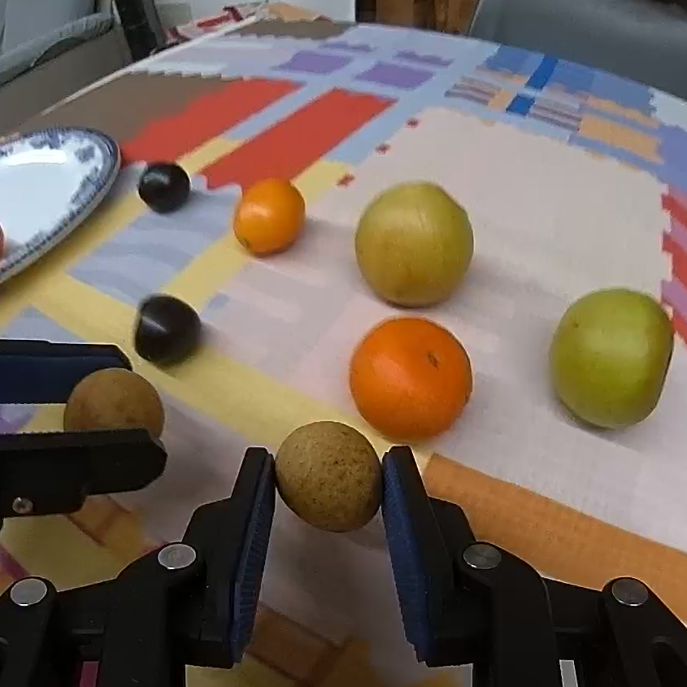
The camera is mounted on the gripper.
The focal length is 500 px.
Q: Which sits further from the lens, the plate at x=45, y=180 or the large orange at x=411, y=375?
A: the plate
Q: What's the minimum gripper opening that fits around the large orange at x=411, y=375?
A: around 3.8 cm
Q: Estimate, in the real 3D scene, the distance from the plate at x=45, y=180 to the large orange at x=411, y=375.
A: around 29.9 cm
